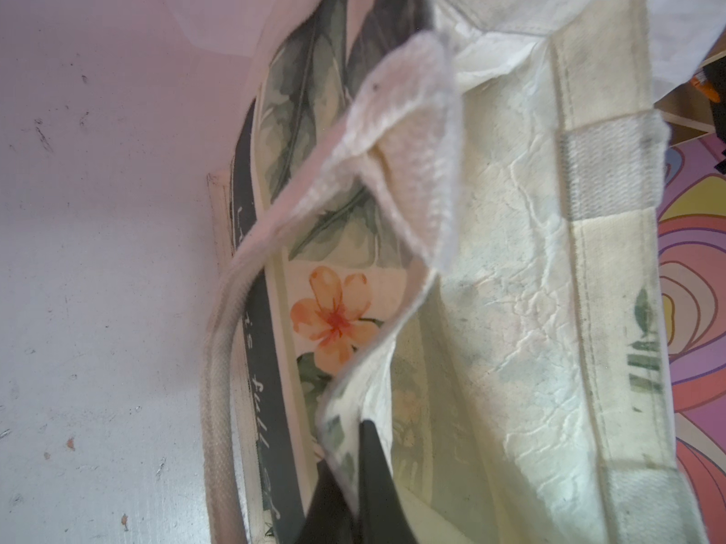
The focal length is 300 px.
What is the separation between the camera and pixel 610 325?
6.17 inches

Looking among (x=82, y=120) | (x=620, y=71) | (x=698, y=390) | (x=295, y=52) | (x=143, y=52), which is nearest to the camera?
(x=295, y=52)

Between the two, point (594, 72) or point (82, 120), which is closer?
point (594, 72)

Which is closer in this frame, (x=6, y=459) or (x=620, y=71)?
(x=620, y=71)

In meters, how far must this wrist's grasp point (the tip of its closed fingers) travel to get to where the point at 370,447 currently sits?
0.017

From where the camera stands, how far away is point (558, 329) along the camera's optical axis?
0.547ft

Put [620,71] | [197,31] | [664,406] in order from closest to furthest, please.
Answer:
[620,71], [664,406], [197,31]

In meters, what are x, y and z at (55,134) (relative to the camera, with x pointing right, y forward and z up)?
(-0.222, 0.210, 0.092)

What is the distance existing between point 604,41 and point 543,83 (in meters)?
0.022

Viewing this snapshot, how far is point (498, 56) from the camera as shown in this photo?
13.1 centimetres

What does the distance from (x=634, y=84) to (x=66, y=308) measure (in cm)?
34.0

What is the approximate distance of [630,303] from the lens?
0.152 m

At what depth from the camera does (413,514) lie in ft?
0.626

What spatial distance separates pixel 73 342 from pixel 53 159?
0.402 ft

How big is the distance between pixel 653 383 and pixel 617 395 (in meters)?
0.016

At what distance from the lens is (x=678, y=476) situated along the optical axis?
0.150 meters

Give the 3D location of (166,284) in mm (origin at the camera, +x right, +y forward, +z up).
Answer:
(-156, 236, -9)

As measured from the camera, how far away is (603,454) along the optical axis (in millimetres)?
160

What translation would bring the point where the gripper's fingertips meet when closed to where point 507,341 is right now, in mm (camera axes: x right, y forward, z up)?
(85, 80, 13)

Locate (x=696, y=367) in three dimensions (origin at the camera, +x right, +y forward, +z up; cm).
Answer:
(59.2, 56.5, -16.0)

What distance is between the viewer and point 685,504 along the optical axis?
149mm

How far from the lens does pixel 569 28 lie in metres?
0.124

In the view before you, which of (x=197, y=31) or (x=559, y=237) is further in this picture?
(x=197, y=31)

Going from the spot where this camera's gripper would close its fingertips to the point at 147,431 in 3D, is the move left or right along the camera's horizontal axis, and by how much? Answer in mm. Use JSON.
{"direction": "left", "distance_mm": 156}

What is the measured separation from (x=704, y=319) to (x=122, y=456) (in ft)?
2.740

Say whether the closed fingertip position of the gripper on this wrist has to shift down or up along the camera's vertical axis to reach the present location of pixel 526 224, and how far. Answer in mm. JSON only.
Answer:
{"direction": "up", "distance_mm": 73}

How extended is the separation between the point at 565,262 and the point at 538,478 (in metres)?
0.110
